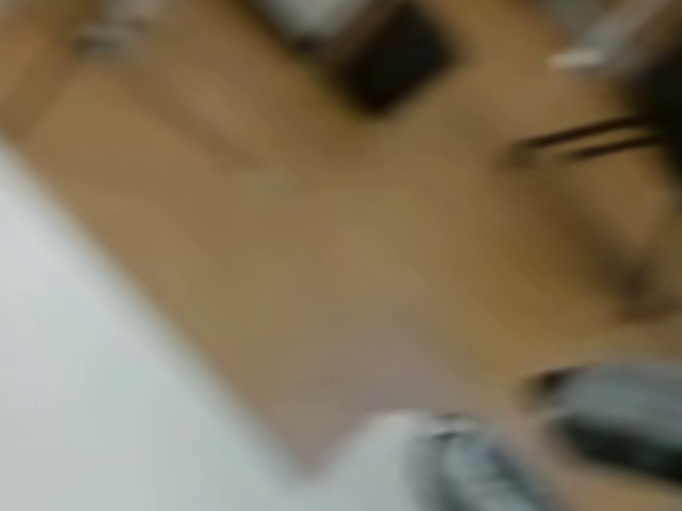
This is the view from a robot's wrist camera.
- Euclidean the spot at <206, 507>–the spot at <20, 502> (centimeters): 12
- camera-nearest of the spot at <499, 69> and the spot at <20, 485>: spot at <20, 485>
- sensor-to-spot at <20, 502> distance (centimeters): 67
